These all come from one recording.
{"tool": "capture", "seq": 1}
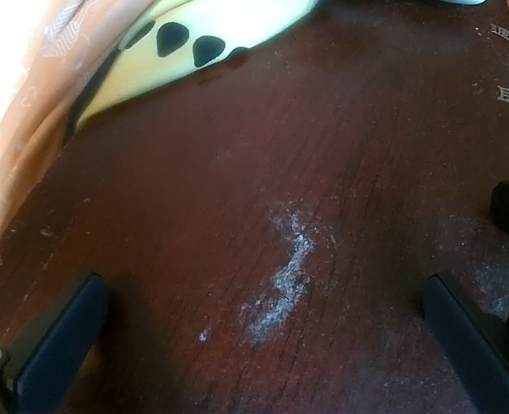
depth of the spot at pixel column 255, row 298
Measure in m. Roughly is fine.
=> 0.12 meters
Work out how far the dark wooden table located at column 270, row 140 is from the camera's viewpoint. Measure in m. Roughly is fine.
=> 0.15 meters
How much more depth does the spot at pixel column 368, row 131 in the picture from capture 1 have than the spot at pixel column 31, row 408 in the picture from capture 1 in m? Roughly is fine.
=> 0.08 meters
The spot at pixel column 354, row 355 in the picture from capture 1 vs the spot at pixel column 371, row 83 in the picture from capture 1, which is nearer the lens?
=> the spot at pixel column 354, row 355 in the picture from capture 1
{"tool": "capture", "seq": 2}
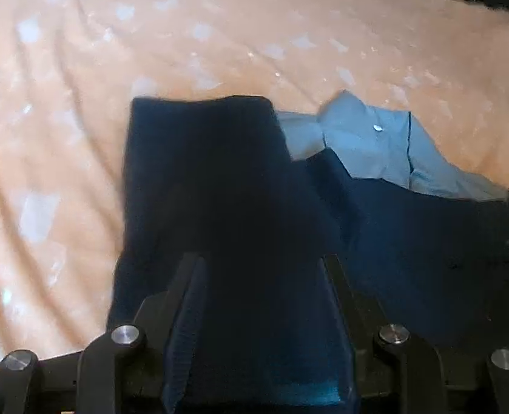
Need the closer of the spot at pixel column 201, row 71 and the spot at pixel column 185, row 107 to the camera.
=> the spot at pixel column 185, row 107
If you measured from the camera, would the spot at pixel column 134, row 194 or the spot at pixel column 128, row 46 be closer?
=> the spot at pixel column 134, row 194
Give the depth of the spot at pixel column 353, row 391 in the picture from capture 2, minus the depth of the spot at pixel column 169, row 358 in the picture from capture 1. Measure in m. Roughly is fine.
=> -0.04 meters
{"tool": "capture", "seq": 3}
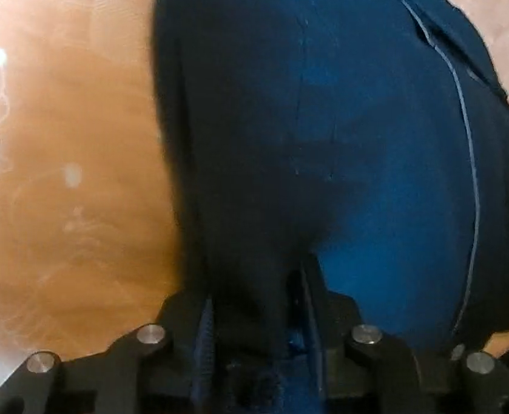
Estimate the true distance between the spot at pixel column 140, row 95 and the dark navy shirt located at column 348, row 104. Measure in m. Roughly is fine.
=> 0.11 meters
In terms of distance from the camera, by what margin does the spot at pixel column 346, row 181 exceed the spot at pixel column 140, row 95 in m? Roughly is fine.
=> 0.04 meters
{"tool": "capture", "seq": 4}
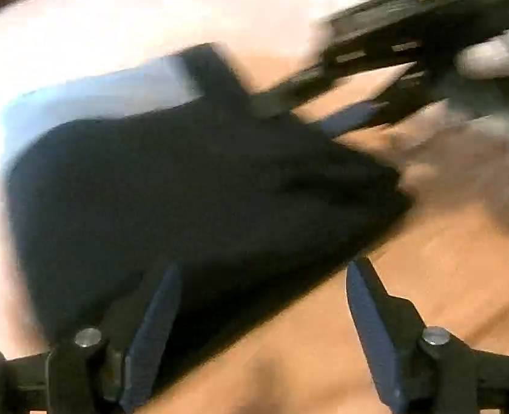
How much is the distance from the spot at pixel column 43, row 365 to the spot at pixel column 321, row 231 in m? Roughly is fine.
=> 0.13 meters
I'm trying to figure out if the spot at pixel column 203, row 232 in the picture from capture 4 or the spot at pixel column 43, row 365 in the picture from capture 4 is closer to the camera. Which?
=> the spot at pixel column 43, row 365 in the picture from capture 4
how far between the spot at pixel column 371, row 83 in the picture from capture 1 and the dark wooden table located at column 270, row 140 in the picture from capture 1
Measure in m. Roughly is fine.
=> 0.06 meters
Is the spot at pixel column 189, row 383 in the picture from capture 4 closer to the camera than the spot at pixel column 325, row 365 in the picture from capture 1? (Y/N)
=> N
